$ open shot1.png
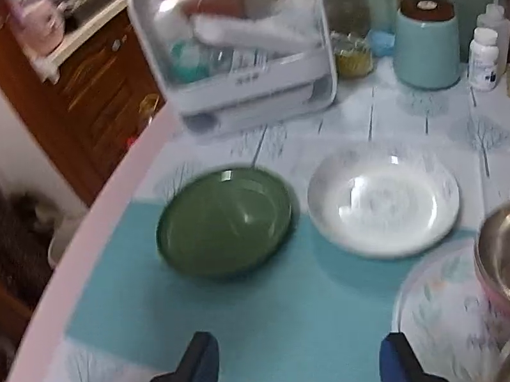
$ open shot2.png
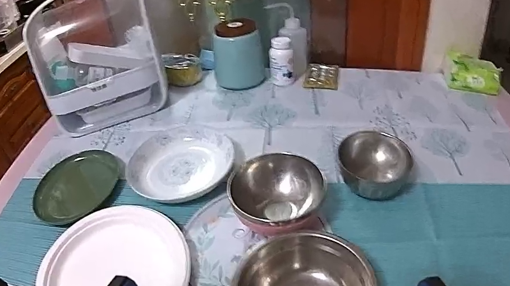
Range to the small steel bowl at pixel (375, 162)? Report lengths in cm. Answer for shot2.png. Its depth is about 48.3 centimeters.
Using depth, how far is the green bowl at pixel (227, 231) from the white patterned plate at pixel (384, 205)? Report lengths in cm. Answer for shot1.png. About 19.2 centimeters apart.
